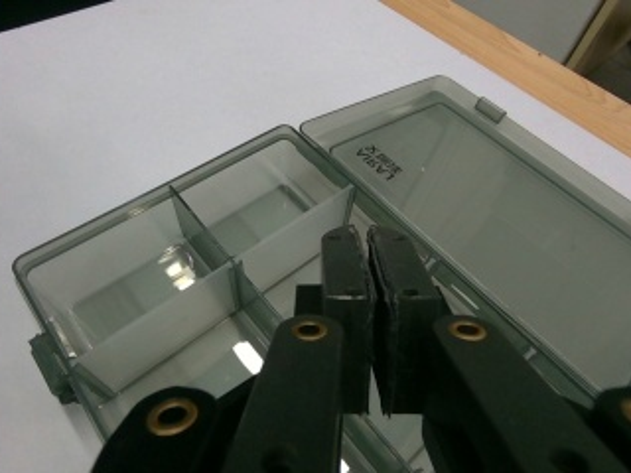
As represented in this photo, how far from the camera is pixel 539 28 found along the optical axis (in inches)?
46.46

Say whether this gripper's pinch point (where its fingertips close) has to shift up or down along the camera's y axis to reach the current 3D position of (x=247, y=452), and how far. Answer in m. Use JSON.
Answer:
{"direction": "down", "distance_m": 0.017}

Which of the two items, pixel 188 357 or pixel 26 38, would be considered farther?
pixel 26 38

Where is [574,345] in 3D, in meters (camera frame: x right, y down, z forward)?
(0.119, 0.050, 0.193)

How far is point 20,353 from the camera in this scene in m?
0.178

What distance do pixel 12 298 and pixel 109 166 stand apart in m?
0.084

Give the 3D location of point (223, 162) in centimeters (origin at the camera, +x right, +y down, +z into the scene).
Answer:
(-4.1, -3.3, 19.4)

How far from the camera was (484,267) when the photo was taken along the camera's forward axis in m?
0.214

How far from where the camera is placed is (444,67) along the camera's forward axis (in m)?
0.312

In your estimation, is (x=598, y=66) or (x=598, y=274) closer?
(x=598, y=274)

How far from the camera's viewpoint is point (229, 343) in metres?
0.186

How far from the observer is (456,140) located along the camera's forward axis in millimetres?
259

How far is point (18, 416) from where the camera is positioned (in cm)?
16.5

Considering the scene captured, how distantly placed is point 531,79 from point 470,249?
0.207 m

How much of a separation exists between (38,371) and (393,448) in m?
0.143

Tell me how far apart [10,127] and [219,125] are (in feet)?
0.387

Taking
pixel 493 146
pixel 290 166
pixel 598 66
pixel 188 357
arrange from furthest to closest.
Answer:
pixel 598 66 > pixel 493 146 > pixel 290 166 > pixel 188 357

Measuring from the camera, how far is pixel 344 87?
29.2 cm

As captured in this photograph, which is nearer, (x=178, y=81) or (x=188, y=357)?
(x=188, y=357)

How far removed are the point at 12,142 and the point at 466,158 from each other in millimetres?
259

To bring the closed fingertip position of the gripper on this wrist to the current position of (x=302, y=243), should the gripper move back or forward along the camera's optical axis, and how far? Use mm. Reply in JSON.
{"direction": "forward", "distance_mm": 79}

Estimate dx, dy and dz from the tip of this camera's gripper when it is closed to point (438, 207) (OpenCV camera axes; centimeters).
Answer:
(5.6, -2.2, 11.9)

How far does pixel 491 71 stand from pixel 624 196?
0.518 ft

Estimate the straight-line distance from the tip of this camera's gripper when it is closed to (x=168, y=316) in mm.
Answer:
81

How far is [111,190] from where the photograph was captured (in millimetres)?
229

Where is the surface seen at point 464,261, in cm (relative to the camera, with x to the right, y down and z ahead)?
(7.5, 1.2, 21.5)

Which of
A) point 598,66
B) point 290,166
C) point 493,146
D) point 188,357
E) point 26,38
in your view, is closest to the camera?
point 188,357
